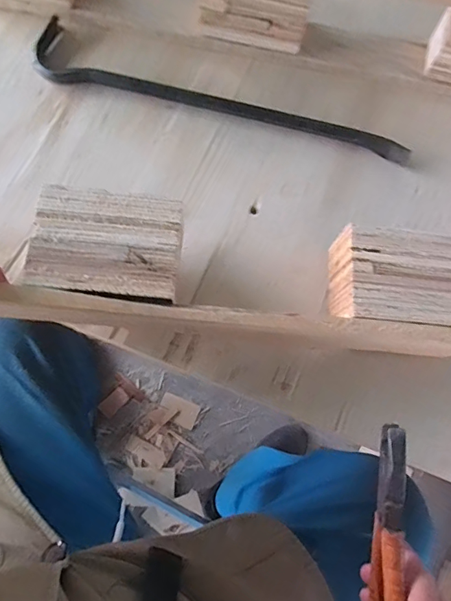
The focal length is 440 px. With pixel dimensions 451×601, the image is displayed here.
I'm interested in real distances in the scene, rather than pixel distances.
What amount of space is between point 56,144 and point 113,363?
2.137 feet

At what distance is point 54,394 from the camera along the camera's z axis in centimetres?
54.3

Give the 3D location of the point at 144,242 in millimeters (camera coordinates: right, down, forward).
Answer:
(-67, -48, 367)

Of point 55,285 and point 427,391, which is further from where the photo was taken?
point 427,391

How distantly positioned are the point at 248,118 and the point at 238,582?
19.35 inches

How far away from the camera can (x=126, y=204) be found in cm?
37.6

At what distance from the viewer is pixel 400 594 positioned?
12.38 inches

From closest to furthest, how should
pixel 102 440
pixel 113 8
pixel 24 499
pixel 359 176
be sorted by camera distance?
pixel 24 499
pixel 359 176
pixel 113 8
pixel 102 440

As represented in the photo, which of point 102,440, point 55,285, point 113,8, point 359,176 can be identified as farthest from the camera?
point 102,440

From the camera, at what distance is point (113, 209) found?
14.70 inches

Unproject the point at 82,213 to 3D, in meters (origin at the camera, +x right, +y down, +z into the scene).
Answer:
(-0.119, -0.073, 0.369)

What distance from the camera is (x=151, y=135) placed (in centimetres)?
50.2

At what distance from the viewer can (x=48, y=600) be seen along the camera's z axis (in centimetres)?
29.2

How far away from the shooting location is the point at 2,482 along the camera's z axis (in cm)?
41.7

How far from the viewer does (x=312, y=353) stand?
43.3 centimetres

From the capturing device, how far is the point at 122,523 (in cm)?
42.9

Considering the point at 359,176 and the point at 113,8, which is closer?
the point at 359,176

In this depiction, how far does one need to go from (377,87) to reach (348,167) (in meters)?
0.117

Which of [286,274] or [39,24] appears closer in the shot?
[286,274]

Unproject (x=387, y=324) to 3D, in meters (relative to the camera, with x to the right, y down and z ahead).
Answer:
(0.136, 0.020, 0.372)

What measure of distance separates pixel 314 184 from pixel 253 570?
1.340 ft

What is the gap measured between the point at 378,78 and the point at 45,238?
432 mm

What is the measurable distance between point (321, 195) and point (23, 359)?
391 millimetres
